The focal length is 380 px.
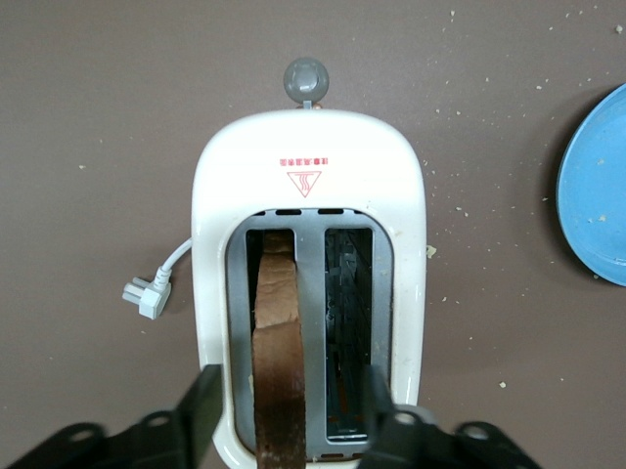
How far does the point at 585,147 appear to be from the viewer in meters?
0.343

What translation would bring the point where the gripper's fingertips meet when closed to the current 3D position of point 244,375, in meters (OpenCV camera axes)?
(-0.030, 0.015, 0.049)

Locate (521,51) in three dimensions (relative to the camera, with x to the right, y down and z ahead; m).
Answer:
(0.183, -0.167, 0.334)

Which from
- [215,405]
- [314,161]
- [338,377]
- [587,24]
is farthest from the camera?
[587,24]

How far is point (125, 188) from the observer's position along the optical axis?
0.347 m

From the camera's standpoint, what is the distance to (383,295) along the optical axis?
20.5 centimetres

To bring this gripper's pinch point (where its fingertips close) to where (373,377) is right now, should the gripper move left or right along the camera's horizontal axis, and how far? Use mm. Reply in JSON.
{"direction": "right", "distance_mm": 32}

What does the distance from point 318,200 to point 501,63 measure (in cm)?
25.7

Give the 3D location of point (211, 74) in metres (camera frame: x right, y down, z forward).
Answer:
(-0.092, -0.144, 0.331)

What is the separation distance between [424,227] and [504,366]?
27.1 centimetres

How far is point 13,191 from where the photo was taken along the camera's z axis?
345 millimetres

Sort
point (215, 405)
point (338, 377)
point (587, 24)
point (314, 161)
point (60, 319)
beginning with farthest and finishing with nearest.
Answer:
point (60, 319) > point (587, 24) > point (338, 377) > point (314, 161) > point (215, 405)

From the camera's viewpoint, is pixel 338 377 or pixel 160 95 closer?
pixel 338 377

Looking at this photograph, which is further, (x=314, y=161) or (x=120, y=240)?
(x=120, y=240)

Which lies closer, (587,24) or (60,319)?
(587,24)

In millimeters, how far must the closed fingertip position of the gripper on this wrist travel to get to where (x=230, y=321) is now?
58

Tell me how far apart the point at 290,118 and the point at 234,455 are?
0.193 meters

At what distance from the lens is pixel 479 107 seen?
13.47 inches

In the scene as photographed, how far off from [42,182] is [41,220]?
36 millimetres

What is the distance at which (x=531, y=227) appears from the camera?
36.3 centimetres

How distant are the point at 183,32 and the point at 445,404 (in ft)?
1.438

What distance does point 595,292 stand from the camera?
0.377 meters

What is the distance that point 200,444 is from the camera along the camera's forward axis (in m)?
0.128

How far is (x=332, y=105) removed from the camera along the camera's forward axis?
339 millimetres

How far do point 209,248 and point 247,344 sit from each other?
58mm

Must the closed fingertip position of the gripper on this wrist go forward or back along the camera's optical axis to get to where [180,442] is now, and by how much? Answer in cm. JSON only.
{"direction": "back", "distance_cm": 6.0}

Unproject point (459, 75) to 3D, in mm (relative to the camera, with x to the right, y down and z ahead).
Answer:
(128, -146, 336)
